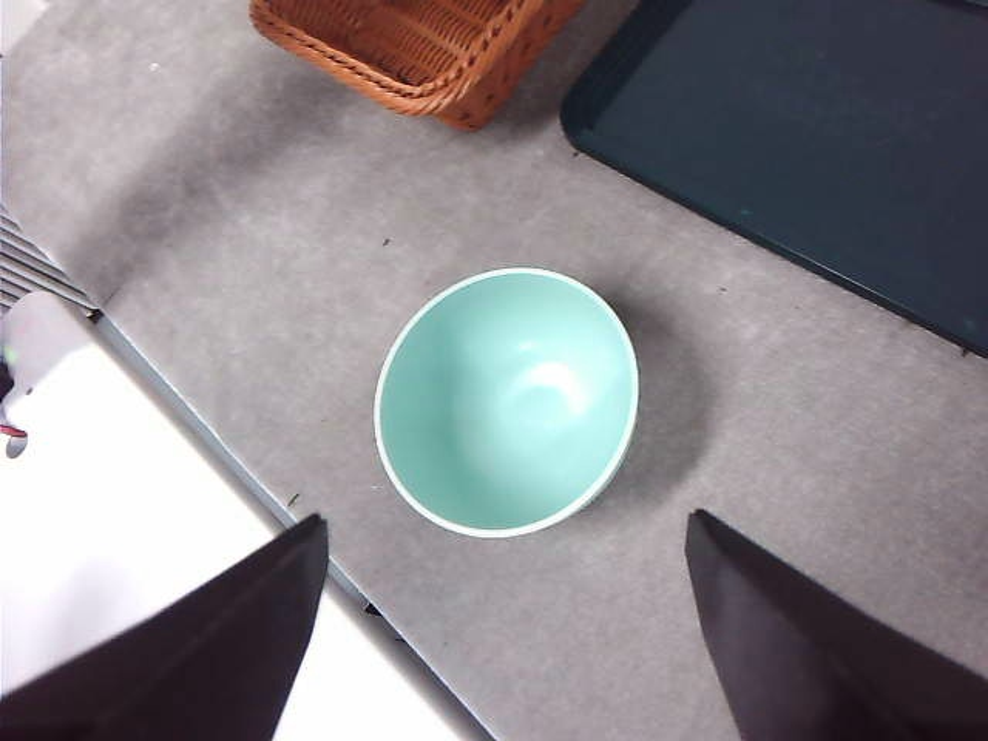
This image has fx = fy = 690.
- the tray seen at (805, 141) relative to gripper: Right 14.6 cm; up 5.2 cm; forward 25.7 cm.
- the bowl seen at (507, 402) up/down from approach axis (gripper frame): Down 7.0 cm.
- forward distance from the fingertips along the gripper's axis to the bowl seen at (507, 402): 21.6 cm.
